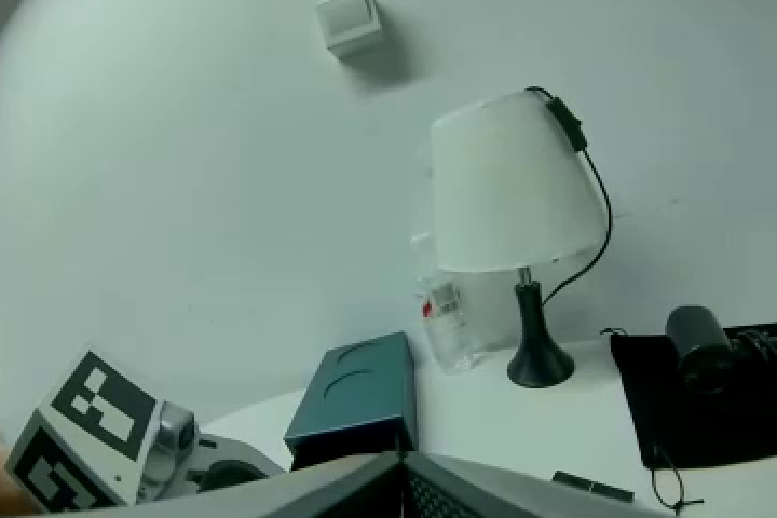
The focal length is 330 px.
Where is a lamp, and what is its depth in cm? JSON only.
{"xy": [514, 201], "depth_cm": 30.0}
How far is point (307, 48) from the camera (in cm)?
44.8
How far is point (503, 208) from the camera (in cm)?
30.5
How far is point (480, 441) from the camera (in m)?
0.36
